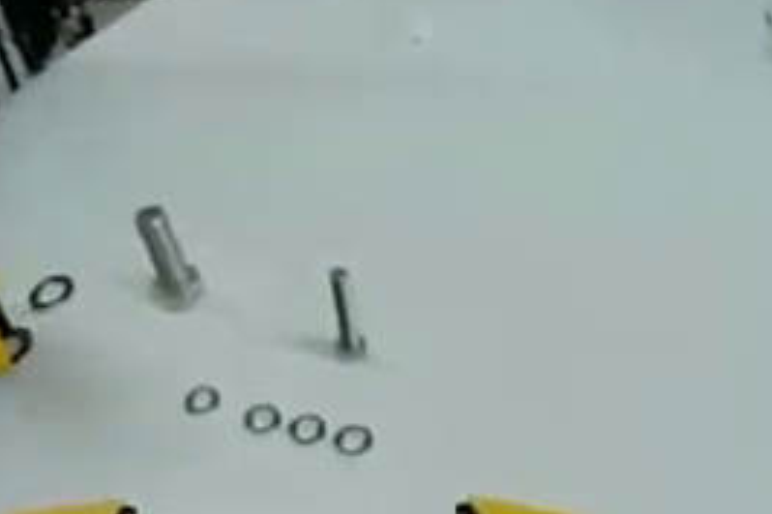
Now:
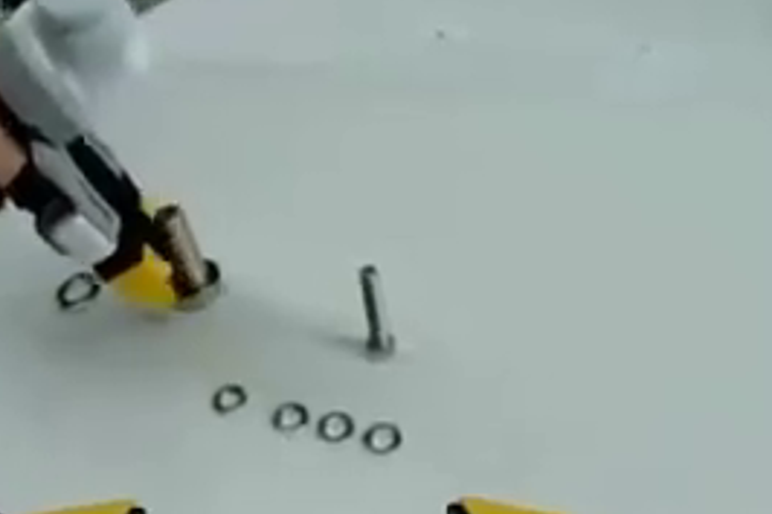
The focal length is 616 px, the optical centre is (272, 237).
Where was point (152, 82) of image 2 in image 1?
[129, 86]
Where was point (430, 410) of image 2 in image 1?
[401, 411]
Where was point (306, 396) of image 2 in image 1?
[278, 398]
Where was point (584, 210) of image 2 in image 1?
[556, 213]
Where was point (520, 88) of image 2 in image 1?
[493, 92]
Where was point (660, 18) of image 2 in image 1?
[634, 23]
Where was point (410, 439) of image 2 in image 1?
[381, 441]
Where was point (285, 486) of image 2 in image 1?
[258, 488]
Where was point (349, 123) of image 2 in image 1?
[322, 126]
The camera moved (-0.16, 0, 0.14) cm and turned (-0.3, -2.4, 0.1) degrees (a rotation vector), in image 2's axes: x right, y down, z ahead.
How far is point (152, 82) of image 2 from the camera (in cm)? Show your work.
In image 1: (129, 86)
Lens distortion: small
With the camera's turn undone = (129, 86) rotated by (0.3, 2.4, -0.1) degrees = (156, 84)
Shift in x = 156 - 152 = 4 px, too small to triangulate
Depth: about 68.5 cm
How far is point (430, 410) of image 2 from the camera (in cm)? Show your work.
In image 1: (401, 411)
Lens distortion: too large to triangulate
Depth: about 29.2 cm
